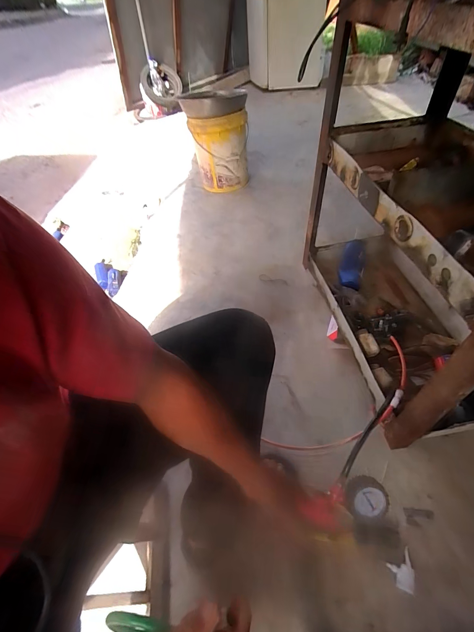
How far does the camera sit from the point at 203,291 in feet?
3.922

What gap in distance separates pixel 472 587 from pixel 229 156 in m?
1.813

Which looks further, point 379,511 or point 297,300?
point 297,300

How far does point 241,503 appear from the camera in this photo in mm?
600

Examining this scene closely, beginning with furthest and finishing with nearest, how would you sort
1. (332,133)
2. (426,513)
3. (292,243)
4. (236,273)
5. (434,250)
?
(292,243), (236,273), (332,133), (426,513), (434,250)

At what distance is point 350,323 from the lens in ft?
2.862

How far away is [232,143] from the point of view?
1613 millimetres

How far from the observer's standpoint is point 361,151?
0.843m

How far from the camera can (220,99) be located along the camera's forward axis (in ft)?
5.367

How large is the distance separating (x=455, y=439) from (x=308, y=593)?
20.09 inches

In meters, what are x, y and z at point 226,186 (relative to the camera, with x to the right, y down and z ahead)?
(-0.064, -0.758, 1.777)

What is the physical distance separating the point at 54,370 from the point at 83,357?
25 millimetres

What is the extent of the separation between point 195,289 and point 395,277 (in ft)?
2.383

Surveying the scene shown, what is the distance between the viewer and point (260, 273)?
4.170 feet

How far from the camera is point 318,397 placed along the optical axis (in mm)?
865

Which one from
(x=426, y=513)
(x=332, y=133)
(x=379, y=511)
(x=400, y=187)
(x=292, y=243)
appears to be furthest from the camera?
(x=292, y=243)

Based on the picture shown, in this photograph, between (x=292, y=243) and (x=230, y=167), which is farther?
(x=230, y=167)

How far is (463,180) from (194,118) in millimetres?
1406

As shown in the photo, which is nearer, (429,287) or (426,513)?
(426,513)

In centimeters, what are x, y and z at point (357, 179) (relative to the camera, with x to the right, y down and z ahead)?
(26.3, -29.6, 65.9)

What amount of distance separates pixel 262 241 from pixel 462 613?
1.294m

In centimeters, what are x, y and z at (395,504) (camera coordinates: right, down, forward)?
(35.4, 42.2, 67.9)

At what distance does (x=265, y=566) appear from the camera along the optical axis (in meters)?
0.559
